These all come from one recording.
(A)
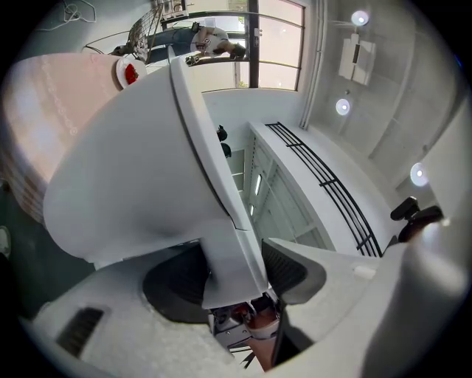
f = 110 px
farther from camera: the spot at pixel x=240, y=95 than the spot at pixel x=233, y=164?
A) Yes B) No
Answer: B
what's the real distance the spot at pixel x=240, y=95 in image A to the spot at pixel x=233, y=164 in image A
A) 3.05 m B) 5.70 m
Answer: A
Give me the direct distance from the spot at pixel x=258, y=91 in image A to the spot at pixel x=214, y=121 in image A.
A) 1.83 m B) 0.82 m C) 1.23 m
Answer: A
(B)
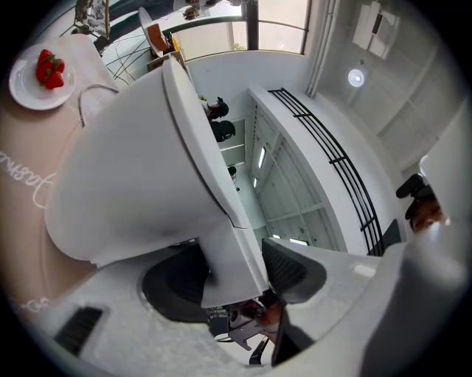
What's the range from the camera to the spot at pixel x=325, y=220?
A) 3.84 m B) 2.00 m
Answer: B
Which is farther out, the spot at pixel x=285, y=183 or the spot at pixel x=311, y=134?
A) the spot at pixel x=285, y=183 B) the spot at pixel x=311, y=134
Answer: A
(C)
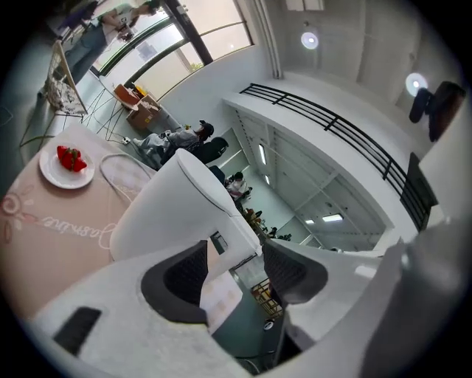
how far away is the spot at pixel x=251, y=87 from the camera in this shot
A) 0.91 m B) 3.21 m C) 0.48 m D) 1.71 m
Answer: B
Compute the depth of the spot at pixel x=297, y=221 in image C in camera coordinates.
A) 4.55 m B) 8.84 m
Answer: A
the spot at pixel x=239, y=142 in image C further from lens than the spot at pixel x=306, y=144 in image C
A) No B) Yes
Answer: B
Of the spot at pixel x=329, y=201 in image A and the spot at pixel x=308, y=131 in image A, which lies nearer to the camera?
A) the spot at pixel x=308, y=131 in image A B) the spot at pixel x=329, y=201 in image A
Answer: B
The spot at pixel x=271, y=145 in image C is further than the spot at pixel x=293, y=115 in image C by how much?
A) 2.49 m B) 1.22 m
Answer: B
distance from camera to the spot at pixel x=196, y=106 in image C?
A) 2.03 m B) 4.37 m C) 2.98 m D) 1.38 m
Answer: C
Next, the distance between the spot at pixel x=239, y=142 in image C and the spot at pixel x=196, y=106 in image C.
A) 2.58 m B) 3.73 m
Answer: A
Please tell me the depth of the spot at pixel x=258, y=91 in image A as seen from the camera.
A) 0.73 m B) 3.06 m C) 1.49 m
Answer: B
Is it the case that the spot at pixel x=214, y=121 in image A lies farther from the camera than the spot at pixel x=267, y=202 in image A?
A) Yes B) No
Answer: B
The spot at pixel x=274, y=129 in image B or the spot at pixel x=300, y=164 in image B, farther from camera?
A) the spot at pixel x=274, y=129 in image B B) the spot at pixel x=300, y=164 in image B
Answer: A
